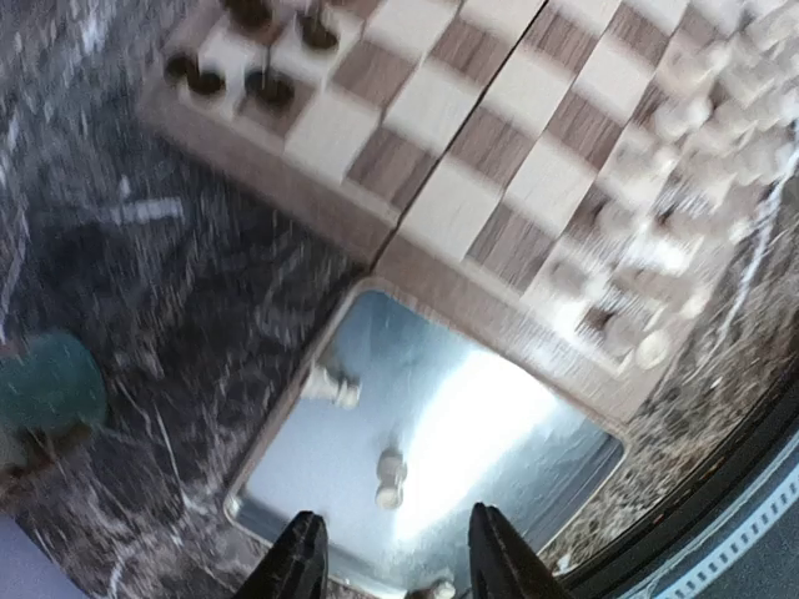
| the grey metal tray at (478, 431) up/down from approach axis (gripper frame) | 0.058 m down |
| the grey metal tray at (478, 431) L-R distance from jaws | 0.043 m to the right |
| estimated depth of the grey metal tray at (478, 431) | 0.209 m |
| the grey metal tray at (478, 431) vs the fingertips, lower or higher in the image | higher |
